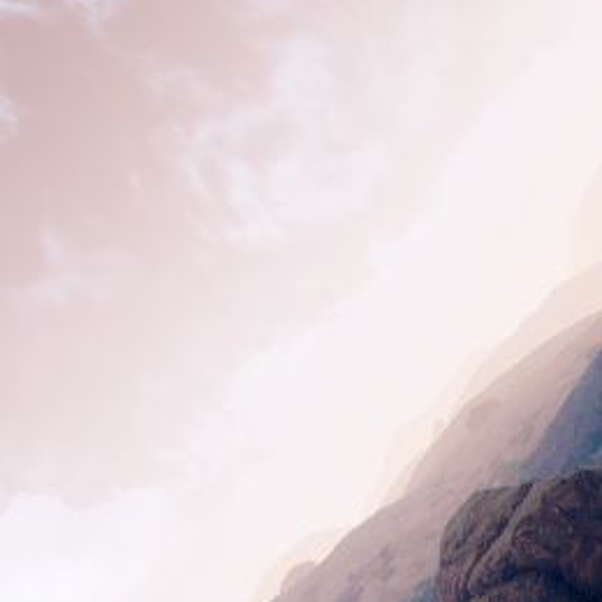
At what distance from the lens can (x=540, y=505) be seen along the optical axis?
21.8 meters

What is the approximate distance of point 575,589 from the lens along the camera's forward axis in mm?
21137

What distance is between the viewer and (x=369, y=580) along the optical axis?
3242 inches

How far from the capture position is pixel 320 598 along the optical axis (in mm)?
86764

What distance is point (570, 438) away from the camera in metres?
67.0

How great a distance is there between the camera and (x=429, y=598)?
221ft

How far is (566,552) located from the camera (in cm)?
2108
